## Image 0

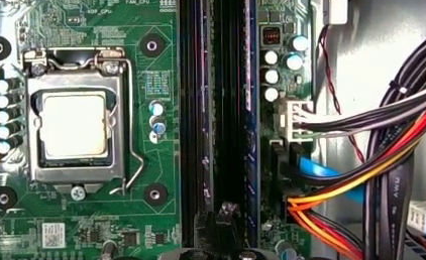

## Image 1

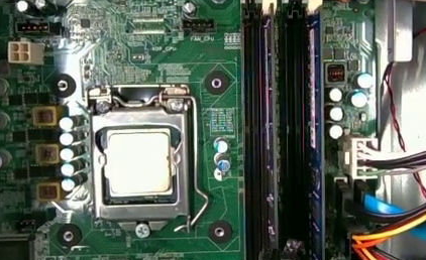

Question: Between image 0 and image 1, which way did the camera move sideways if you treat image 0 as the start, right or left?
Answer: Left.

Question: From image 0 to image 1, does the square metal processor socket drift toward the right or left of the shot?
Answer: Right.

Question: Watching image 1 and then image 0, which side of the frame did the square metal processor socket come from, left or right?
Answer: Right.

